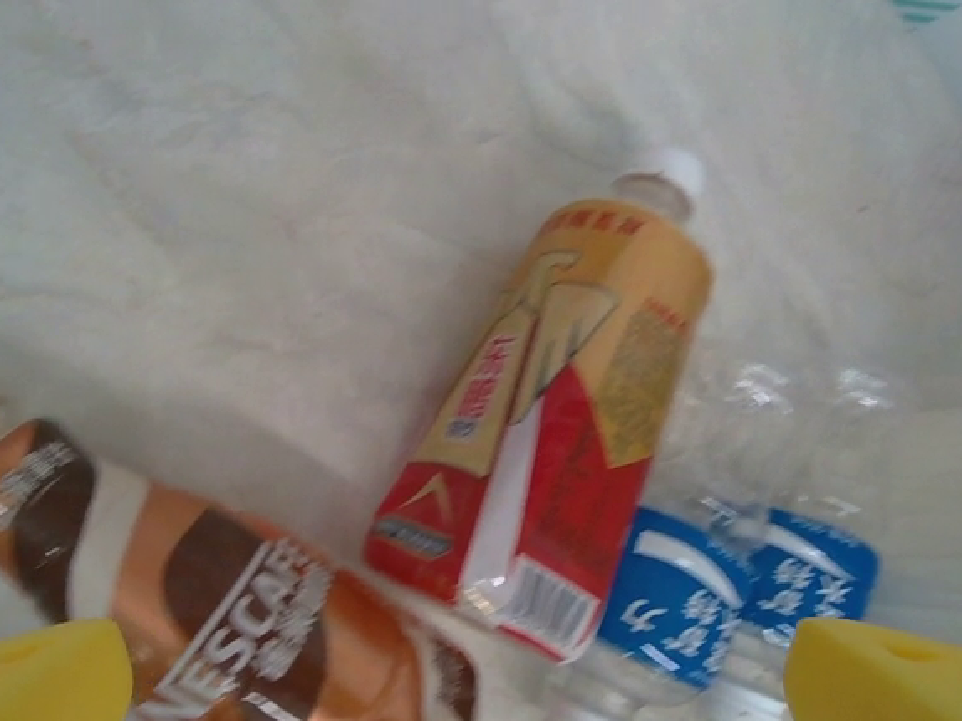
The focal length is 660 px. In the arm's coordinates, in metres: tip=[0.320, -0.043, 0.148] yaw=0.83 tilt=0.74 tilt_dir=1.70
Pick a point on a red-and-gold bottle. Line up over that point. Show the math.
Red-and-gold bottle: at (553, 443)
Going straight down, the gripper lands at: (293, 576)
Error right in the picture ≈ 0.068 m
Error up in the picture ≈ 0.032 m
Picture right, in the arm's axes = (cos(yaw), sin(yaw)) = (cos(0.83), sin(0.83)) = (0.675, 0.738)
Picture up, in the arm's axes = (-sin(yaw), cos(yaw)) = (-0.738, 0.675)
Move = error right · picture right + error up · picture up = 0.068 · (0.675, 0.738) + 0.032 · (-0.738, 0.675) = (0.022, 0.072) m
New position = tip + move = (0.320, -0.043) + (0.022, 0.072) = (0.342, 0.029) m
Length of the move = √(0.022² + 0.072²) = 0.075 m
Already lined up (within 0.02 m)? 0.075 ≥ 0.02, so no
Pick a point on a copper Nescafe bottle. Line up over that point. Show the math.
Copper Nescafe bottle: at (212, 638)
Going straight down, the gripper lands at: (293, 576)
Error right in the picture ≈ -0.019 m
Error up in the picture ≈ -0.012 m
Picture right, in the arm's axes = (cos(yaw), sin(yaw)) = (cos(0.83), sin(0.83)) = (0.675, 0.738)
Picture up, in the arm's axes = (-sin(yaw), cos(yaw)) = (-0.738, 0.675)
Move = error right · picture right + error up · picture up = -0.019 · (0.675, 0.738) + (-0.012) · (-0.738, 0.675) = (-0.004, -0.022) m
New position = tip + move = (0.320, -0.043) + (-0.004, -0.022) = (0.316, -0.065) m
Length of the move = √((-0.004)² + (-0.022)²) = 0.022 m
Already lined up (within 0.02 m)? 0.022 ≥ 0.02, so no
